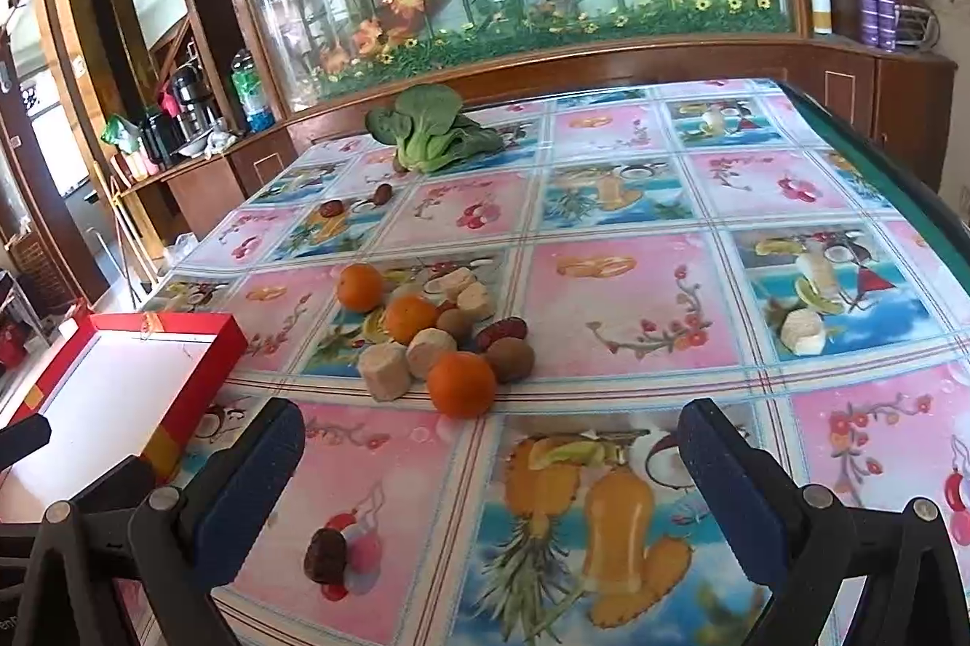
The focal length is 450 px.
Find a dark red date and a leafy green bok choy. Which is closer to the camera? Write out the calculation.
Dark red date: pixel (501, 332), depth ≈ 24.6 cm
Leafy green bok choy: pixel (428, 129), depth ≈ 49.3 cm
Compare the depths: 24.6 < 49.3
Closer to the camera: dark red date
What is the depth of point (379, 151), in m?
0.646
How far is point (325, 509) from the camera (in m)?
0.188
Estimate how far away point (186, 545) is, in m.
0.052
